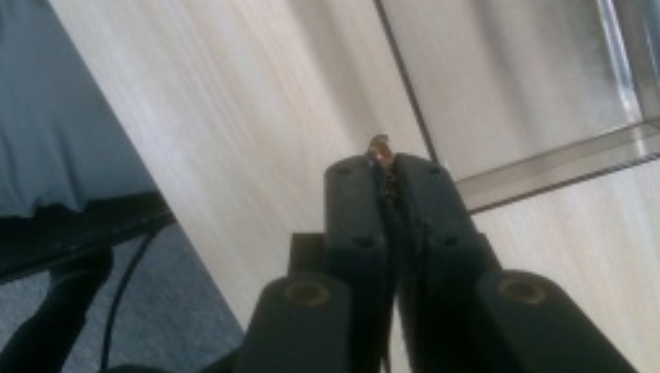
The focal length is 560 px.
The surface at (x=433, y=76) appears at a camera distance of 24.5 cm.
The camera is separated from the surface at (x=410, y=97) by 24.4 cm.
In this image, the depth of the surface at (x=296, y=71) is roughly 24.6 cm.
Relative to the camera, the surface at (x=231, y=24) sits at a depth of 24.0 cm.
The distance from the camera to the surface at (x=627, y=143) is 25.2 cm.
